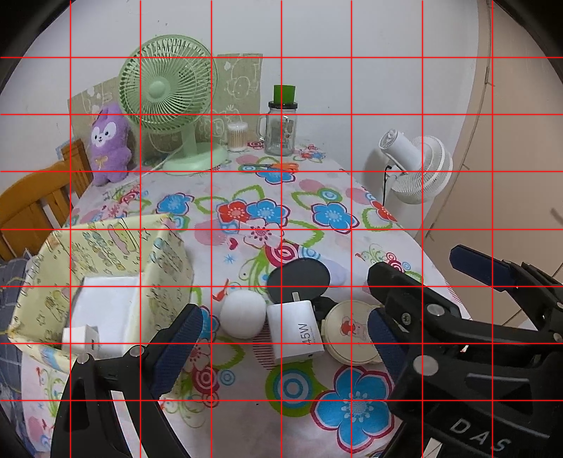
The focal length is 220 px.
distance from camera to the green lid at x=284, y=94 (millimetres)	418
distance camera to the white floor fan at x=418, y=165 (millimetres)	608
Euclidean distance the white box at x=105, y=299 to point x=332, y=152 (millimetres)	775
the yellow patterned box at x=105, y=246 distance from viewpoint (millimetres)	188
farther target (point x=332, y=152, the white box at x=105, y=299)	point x=332, y=152
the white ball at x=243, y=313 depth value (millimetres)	207
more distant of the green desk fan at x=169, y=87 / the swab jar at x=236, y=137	swab jar
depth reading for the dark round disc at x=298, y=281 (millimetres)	240
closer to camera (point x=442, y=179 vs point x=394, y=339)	point x=394, y=339
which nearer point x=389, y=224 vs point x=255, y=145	point x=389, y=224
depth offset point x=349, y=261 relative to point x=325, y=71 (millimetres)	-208
